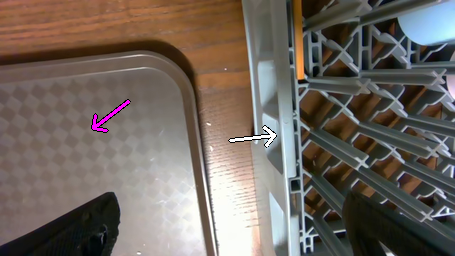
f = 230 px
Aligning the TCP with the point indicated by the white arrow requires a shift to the right.
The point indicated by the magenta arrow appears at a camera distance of 9 inches.
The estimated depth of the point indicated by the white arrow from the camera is 7 inches.
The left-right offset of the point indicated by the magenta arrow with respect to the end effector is 5 inches to the left.
